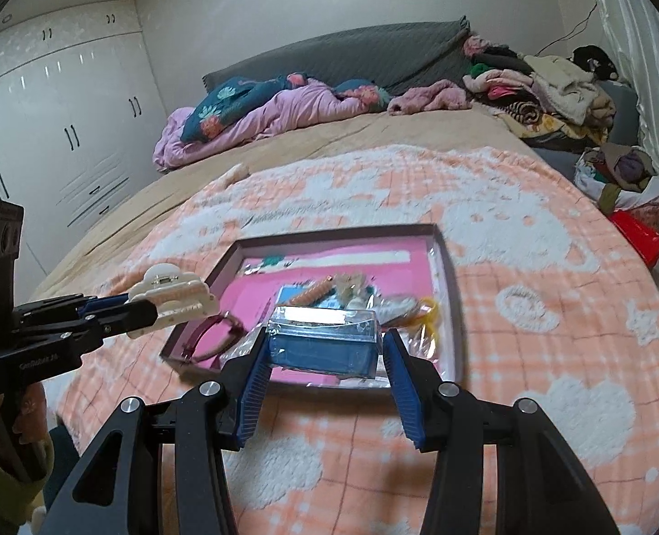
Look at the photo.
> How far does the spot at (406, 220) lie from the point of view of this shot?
1.4 feet.
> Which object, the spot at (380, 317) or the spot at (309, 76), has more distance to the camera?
The spot at (309, 76).
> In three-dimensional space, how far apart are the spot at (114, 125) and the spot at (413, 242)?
9.1 feet.
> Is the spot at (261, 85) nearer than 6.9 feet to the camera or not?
Yes.
